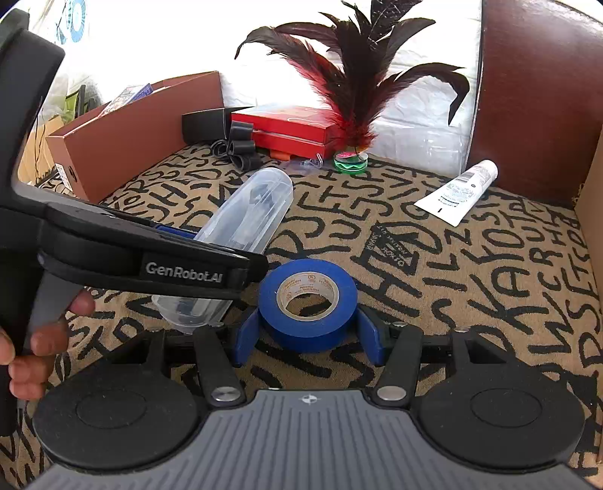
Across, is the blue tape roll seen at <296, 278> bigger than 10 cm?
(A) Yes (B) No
B
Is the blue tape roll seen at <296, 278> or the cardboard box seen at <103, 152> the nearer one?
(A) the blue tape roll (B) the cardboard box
A
